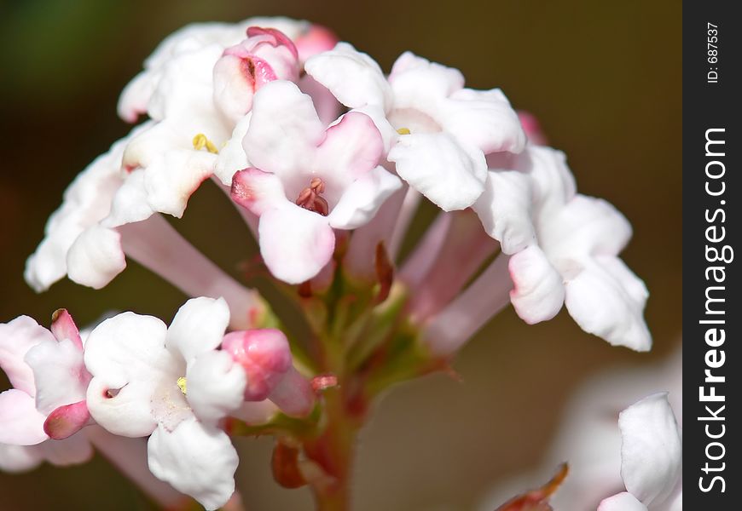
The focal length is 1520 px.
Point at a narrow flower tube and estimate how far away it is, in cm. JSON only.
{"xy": [189, 269], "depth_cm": 9.5}
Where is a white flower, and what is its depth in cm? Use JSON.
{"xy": [425, 119], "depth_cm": 9.1}
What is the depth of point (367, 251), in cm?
9.2
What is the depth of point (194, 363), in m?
0.080
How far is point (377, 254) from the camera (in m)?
0.091
